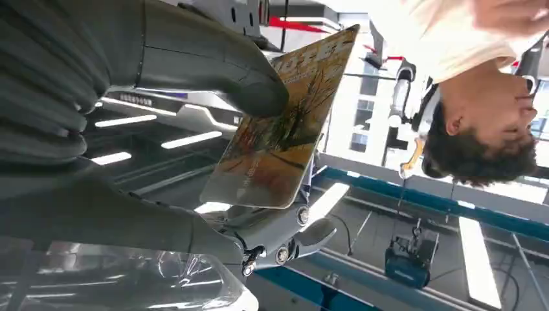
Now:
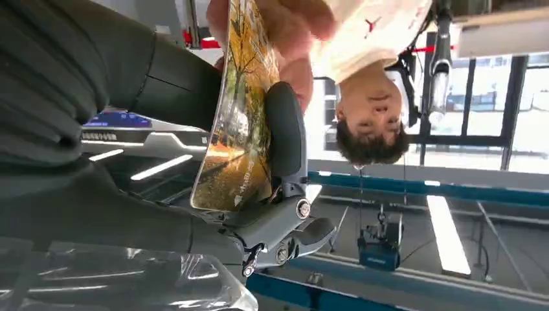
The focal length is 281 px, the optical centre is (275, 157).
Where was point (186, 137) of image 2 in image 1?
[218, 113]
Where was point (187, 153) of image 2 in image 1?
[217, 130]
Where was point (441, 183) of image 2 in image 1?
[476, 207]
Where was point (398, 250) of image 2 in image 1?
[428, 269]
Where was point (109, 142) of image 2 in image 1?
[144, 107]
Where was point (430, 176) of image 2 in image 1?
[468, 198]
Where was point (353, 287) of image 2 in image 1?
[370, 296]
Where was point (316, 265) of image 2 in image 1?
[335, 267]
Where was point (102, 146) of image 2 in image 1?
[137, 109]
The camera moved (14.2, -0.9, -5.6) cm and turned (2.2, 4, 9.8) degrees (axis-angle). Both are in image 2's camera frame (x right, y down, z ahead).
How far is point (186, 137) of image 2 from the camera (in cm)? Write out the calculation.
In image 1: (218, 113)
Lens distortion: small
With the camera's turn undone = (218, 113) rotated by (-2.2, -4, -9.8) degrees = (192, 135)
Shift in x = 192 − 186 = 6 px, too small to triangulate
Depth ≈ 478.9 cm
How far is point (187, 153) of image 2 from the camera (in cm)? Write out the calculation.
In image 1: (217, 130)
Lens distortion: small
With the camera's turn undone = (217, 130) rotated by (-2.2, -4, -9.8) degrees = (194, 153)
Shift in x = 194 − 187 = 7 px, too small to triangulate
Depth ≈ 476.4 cm
